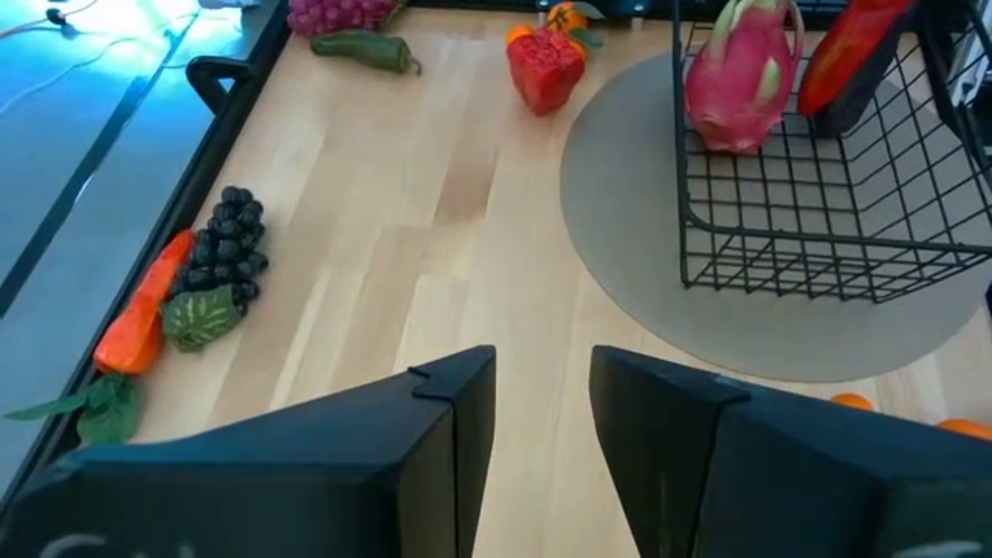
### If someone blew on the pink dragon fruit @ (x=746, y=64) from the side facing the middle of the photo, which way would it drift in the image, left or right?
right

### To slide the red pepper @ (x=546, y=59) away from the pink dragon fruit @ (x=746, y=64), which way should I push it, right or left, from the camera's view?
left

